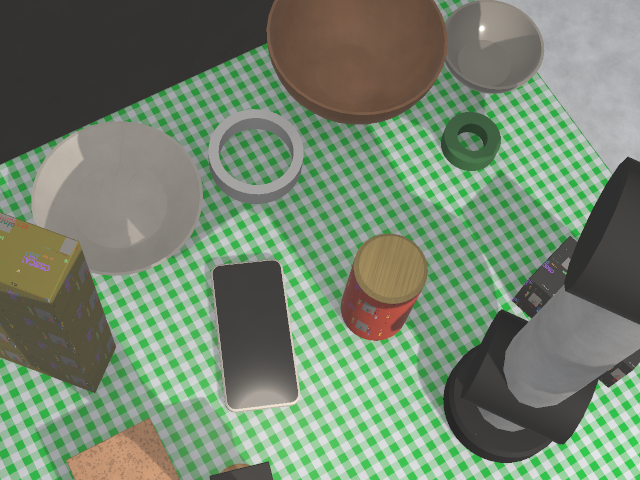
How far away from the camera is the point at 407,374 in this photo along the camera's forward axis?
3.297 ft

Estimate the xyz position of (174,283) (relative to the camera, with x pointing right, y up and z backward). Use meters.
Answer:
(-0.143, -0.043, -1.020)

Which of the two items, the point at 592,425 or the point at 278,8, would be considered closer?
the point at 592,425

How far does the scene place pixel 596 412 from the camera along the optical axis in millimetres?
1006

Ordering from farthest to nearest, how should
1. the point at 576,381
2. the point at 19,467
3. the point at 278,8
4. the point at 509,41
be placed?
the point at 509,41 → the point at 278,8 → the point at 19,467 → the point at 576,381

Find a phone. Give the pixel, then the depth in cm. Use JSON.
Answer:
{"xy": [254, 336], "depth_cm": 99.8}

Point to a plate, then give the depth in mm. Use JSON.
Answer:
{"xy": [119, 195], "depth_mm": 1046}

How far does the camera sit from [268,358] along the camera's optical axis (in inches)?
39.01

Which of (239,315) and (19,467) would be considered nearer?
(19,467)

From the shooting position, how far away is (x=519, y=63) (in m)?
1.14

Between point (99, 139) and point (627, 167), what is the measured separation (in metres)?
0.61

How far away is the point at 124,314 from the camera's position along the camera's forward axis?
1.00 metres

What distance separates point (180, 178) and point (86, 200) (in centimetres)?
9.6

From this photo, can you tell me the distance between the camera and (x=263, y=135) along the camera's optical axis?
3.574 feet

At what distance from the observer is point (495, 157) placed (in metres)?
1.10

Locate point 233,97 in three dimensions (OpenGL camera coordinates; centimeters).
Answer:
(-9.2, 15.1, -110.3)

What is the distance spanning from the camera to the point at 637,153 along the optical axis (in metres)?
2.08

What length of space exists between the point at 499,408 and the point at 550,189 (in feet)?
1.00

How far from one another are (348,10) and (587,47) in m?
1.18
